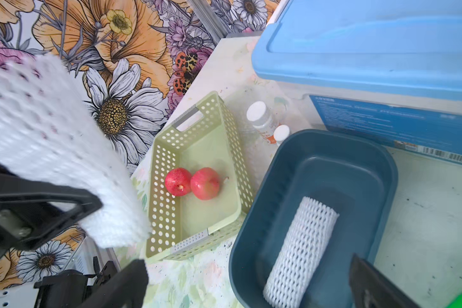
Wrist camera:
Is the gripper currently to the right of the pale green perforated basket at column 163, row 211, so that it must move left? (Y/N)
Y
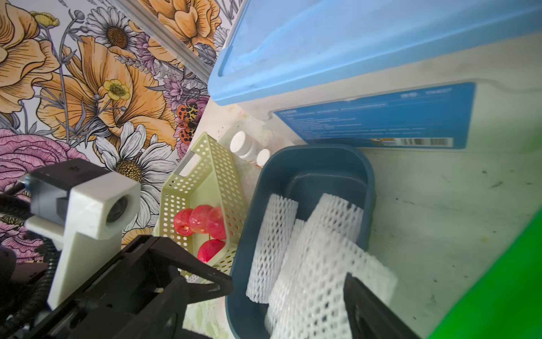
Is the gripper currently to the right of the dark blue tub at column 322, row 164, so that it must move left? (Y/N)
N
